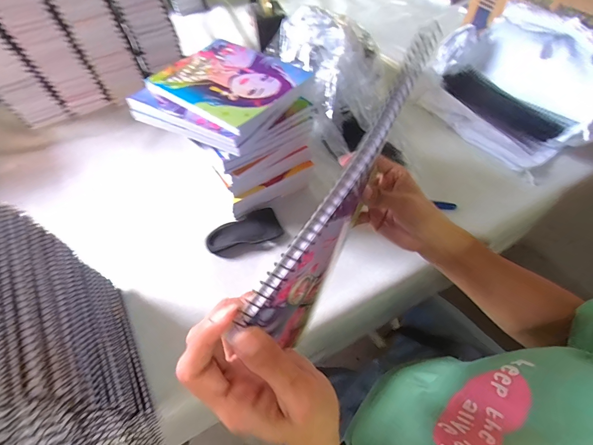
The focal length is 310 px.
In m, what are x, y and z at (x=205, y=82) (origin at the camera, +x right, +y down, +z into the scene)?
(-0.125, -0.192, 0.426)

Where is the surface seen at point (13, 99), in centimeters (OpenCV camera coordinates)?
(-59.4, -25.9, 64.9)

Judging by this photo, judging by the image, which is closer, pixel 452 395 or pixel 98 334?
pixel 452 395

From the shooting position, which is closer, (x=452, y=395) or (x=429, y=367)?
(x=452, y=395)

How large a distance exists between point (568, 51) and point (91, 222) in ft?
2.873

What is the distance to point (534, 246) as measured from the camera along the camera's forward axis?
1.307 metres

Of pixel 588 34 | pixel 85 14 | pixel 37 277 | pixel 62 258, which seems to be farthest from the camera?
pixel 85 14

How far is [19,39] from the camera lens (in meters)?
0.588

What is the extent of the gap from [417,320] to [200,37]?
2.857 ft

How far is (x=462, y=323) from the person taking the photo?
0.551 metres

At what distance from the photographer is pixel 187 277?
47.2cm

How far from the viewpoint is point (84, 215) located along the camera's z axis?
1.847 feet

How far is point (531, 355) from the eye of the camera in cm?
27.3

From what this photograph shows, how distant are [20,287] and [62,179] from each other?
459mm

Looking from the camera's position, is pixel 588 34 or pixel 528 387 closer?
pixel 528 387

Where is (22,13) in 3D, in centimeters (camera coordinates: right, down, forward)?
(-49.8, -38.0, 56.2)

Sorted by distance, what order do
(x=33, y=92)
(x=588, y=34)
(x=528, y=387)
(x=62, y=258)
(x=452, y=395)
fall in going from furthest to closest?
(x=33, y=92) → (x=588, y=34) → (x=62, y=258) → (x=452, y=395) → (x=528, y=387)

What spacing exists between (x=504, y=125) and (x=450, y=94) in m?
0.121

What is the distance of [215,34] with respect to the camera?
90.5cm

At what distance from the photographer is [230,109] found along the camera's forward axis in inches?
14.93

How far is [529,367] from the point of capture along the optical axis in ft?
0.859

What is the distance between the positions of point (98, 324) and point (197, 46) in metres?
0.714

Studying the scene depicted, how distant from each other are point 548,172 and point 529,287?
28.3 cm
